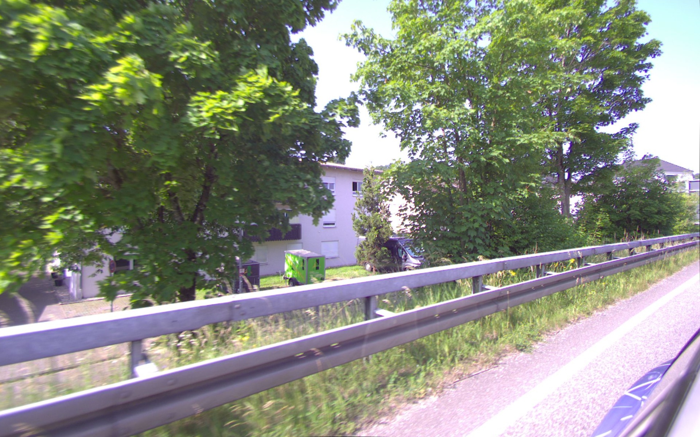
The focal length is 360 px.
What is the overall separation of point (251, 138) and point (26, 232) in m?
3.77

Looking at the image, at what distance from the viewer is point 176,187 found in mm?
5261

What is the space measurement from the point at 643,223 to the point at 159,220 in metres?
22.5

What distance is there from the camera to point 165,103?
3.53 meters

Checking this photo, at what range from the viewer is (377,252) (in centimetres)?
2342

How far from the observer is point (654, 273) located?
8.76 m

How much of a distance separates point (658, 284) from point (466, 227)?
4706 millimetres

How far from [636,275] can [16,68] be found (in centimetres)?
1073

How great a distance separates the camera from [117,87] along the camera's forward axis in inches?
120

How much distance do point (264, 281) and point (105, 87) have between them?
819 inches

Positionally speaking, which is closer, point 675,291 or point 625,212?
point 675,291

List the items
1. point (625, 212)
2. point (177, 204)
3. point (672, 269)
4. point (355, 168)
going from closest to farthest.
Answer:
point (177, 204) → point (672, 269) → point (625, 212) → point (355, 168)

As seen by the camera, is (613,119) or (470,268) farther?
(613,119)

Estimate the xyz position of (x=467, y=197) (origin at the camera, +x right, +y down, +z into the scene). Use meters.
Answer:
(2.87, -0.39, 8.50)

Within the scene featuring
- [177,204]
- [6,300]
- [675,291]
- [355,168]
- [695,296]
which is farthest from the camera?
[355,168]

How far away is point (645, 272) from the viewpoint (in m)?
8.25

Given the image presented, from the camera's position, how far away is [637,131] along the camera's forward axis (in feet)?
47.1

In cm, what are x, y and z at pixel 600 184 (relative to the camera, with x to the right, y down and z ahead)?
(1138, -128, 1617)

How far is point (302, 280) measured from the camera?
20.7 m

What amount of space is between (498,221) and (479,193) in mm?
766

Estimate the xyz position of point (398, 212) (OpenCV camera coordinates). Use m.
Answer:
(1.42, -0.04, 9.67)

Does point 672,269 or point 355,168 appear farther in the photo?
point 355,168

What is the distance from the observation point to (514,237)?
8.64 meters
